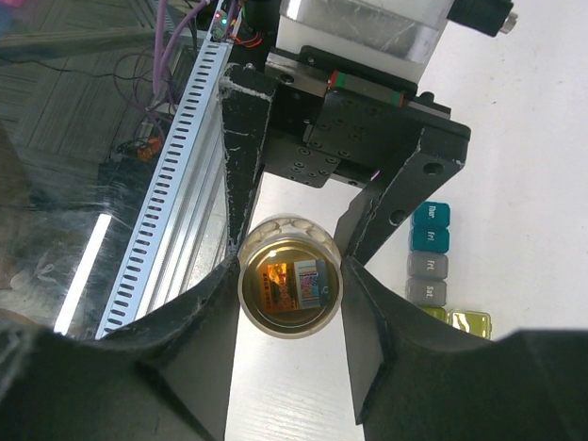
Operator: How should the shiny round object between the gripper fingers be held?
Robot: Gently but firmly, by its sides.
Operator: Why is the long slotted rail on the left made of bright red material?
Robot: It isn't red; the slotted rail is a pale, silvery colour.
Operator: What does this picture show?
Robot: A gripper holds a shiny, gold-rimmed round object over a white surface, with black mechanical arms behind it, small coloured boxes on the right and a slotted metal rail on the left.
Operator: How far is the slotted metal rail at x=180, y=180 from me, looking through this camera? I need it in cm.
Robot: 46.2 cm
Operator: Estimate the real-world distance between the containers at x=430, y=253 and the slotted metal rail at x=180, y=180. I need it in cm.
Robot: 31.0 cm
